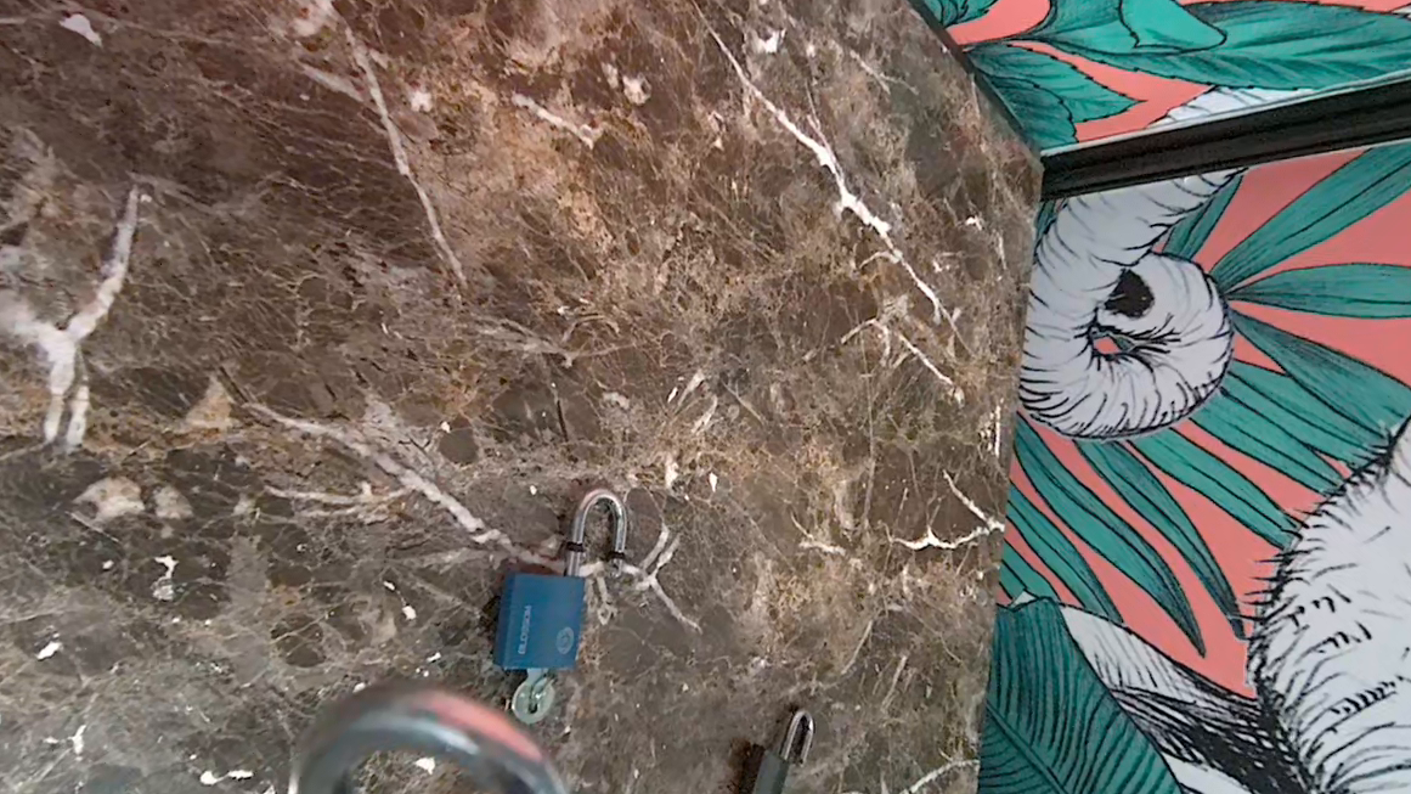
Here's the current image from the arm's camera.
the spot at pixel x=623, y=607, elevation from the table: 0 mm.
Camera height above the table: 280 mm.
